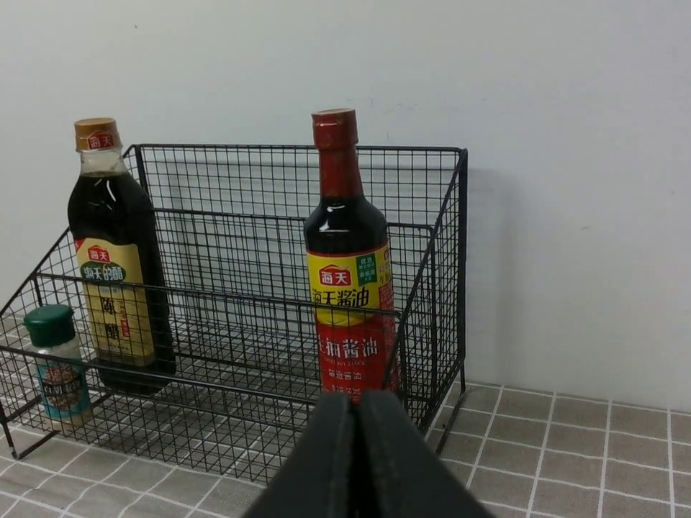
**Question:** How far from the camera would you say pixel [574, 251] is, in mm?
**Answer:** 590 millimeters

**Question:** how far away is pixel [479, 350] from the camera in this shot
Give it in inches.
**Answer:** 26.1 inches

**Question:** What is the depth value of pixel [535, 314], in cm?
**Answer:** 62.6 centimeters

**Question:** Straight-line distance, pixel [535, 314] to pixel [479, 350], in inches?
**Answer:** 2.8 inches

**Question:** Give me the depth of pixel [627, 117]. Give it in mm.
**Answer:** 535 millimeters

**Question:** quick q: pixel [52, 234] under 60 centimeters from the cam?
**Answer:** no

